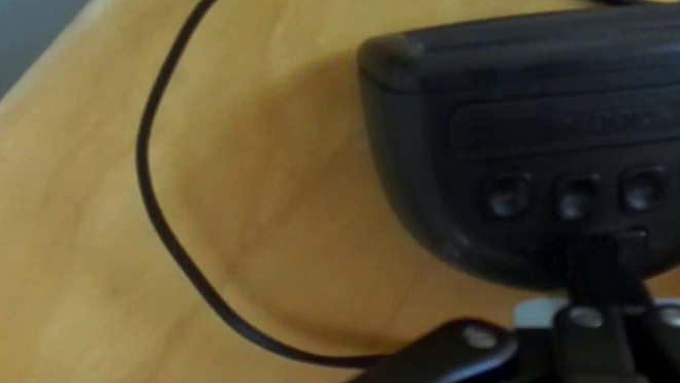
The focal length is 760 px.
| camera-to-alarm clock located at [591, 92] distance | 14 centimetres |
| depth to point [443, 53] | 14 centimetres |
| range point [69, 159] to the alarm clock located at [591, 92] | 13 centimetres |
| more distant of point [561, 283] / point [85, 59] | Point [85, 59] |
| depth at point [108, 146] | 20 centimetres |
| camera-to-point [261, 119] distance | 20 centimetres |
